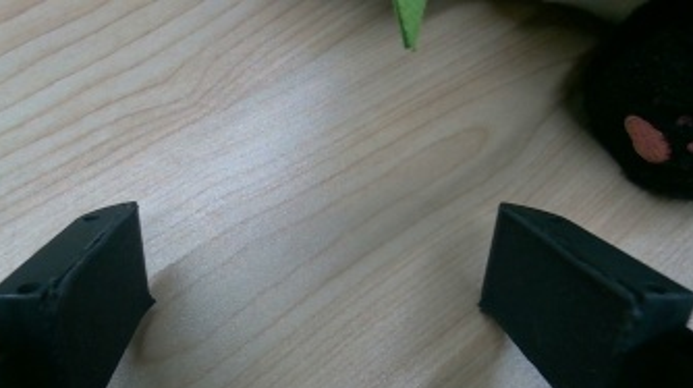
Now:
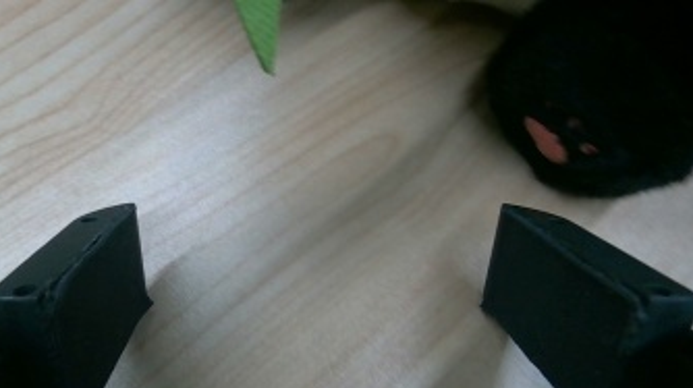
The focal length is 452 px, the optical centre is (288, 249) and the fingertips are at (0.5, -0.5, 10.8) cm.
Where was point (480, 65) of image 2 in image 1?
[571, 66]
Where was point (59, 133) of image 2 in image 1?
[160, 106]
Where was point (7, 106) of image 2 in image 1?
[110, 78]
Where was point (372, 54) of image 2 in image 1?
[462, 51]
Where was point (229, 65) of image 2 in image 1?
[323, 52]
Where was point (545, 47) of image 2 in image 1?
[661, 45]
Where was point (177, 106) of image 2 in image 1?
[274, 88]
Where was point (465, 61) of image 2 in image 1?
[556, 61]
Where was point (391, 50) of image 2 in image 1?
[481, 48]
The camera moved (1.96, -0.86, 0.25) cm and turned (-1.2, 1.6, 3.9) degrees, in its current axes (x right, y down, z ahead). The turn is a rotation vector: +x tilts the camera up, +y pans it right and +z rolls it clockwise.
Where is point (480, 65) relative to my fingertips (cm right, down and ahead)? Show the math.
Match in image 1: (571, 66)
Lens distortion: small
Corrected for the turn = (571, 66) rotated by (1.2, -1.6, -3.9) degrees = (543, 40)
Parallax in x = 543 - 480 = 63 px
Pixels from centre = 543 - 288 = 255 px
Depth = (focal length * move right - pixels from centre * move ahead) / parallax = (452 * 1.96 - 255 * 0.25) / 63 = (885.92 - 63.75) / 63 = 822.17 / 63 = 13.1 cm
Right of the camera = (x - centre x) * depth / focal length = (480 - 288) * 13.1 / 452 = 5.6 cm
Down from the camera = (y - centre y) * depth / focal length = (65 - 249) * 13.1 / 452 = -5.3 cm
Offset = (right, down, depth) - fingertips = (5.6, -5.3, 13.1) - (0.5, -0.5, 10.8) = (5.1, -4.8, 2.3) cm
Is that point where the fingertips would close? no
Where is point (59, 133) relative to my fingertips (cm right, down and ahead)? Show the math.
Match in image 1: (160, 106)
Lens distortion: small
Corrected for the turn = (160, 106) rotated by (1.2, -1.6, -3.9) degrees = (135, 104)
Parallax in x = 135 - 59 = 76 px
Pixels from centre = 135 - 288 = -153 px
Depth = (focal length * move right - pixels from centre * move ahead) / parallax = (452 * 1.96 - (-153) * 0.25) / 76 = (885.92 - (-38.25)) / 76 = 924.17 / 76 = 12.2 cm
Right of the camera = (x - centre x) * depth / focal length = (59 - 288) * 12.2 / 452 = -6.2 cm
Down from the camera = (y - centre y) * depth / focal length = (133 - 249) * 12.2 / 452 = -3.1 cm
Offset = (right, down, depth) - fingertips = (-6.2, -3.1, 12.2) - (0.5, -0.5, 10.8) = (-6.7, -2.6, 1.4) cm
Is that point where the fingertips would close? no
